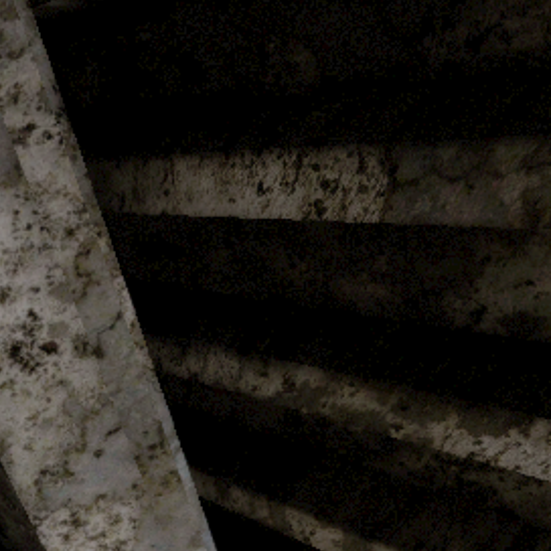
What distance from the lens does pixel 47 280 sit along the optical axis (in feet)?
4.82

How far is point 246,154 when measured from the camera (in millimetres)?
1365

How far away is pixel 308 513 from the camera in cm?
183

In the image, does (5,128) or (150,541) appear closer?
(5,128)

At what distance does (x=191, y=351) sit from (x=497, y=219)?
0.96m

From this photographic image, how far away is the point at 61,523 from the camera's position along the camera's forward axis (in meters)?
1.64

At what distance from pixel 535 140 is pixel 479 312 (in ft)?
1.56

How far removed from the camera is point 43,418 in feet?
5.07

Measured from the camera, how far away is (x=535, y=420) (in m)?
1.25

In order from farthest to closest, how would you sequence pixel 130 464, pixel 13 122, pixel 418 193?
pixel 130 464 > pixel 13 122 > pixel 418 193

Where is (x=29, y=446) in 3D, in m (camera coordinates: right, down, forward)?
(-0.62, 0.43, 1.54)

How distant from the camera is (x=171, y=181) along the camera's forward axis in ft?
5.03

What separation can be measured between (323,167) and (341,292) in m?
0.43

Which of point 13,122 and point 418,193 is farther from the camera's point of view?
point 13,122

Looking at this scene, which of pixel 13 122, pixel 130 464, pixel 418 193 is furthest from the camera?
pixel 130 464

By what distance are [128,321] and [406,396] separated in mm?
670

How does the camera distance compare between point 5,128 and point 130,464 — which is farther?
point 130,464

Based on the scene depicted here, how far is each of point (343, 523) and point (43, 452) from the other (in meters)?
0.83

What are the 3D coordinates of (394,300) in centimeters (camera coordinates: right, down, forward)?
(26, 7, 153)

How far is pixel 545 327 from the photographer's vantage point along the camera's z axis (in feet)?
4.41

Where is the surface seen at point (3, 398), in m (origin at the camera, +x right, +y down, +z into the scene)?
(-0.66, 0.30, 1.48)

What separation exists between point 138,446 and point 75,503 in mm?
226

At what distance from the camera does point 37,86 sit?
4.34 ft
